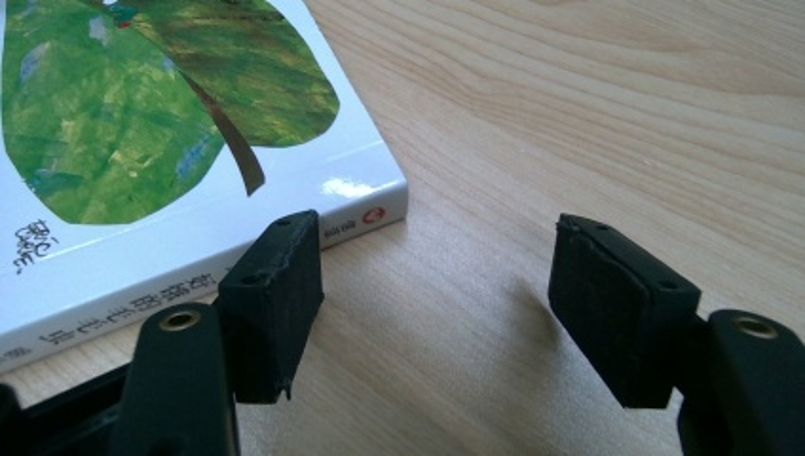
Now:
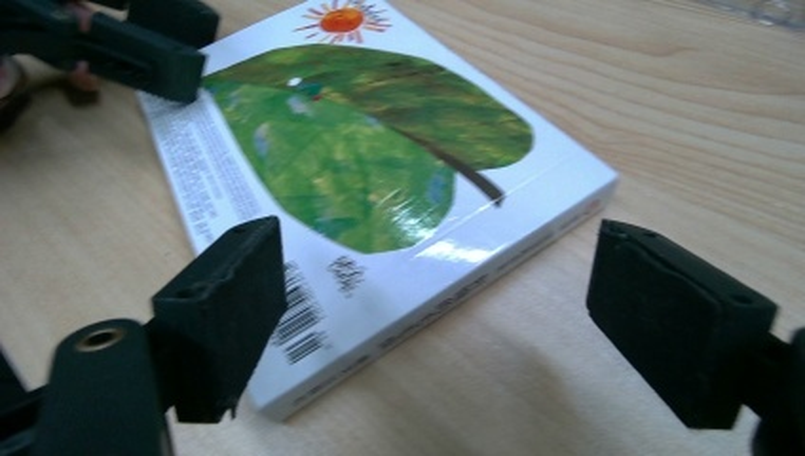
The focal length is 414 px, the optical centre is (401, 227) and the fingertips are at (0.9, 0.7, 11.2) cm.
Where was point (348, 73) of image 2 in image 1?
[176, 2]
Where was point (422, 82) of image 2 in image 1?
[249, 29]
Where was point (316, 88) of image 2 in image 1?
[130, 13]
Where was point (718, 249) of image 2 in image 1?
[587, 208]
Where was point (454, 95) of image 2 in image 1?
[275, 52]
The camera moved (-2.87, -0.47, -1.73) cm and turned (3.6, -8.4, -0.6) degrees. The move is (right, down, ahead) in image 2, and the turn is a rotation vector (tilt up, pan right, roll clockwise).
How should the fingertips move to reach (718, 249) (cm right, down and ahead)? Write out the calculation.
Same point in image 1: (587, 208)
Lens distortion: small
With the camera's turn undone = (587, 208) rotated by (-3.6, 8.4, 0.6) degrees = (666, 236)
Disparity in x = 666 − 718 = -52 px
Pixels from centre = 666 − 401 = 265 px
Depth = (focal length × move right − pixels from centre × move ahead) / disparity = (414 × (-2.87) − 265 × (-1.73)) / (-52) = (-1188.18 − (-458.45)) / (-52) = -729.73 / (-52) = 14.0 cm
Right of the camera = (x − centre x) × depth / focal length = (718 − 401) × 14.0 / 414 = 10.7 cm
Down from the camera = (y − centre y) × depth / focal length = (249 − 227) × 14.0 / 414 = 0.7 cm
From the fingertips = (right, down, depth) − fingertips = (10.7, 0.7, 14.0) − (0.9, 0.7, 11.2) = (9.8, 0.0, 2.8) cm
Between the fingers? no
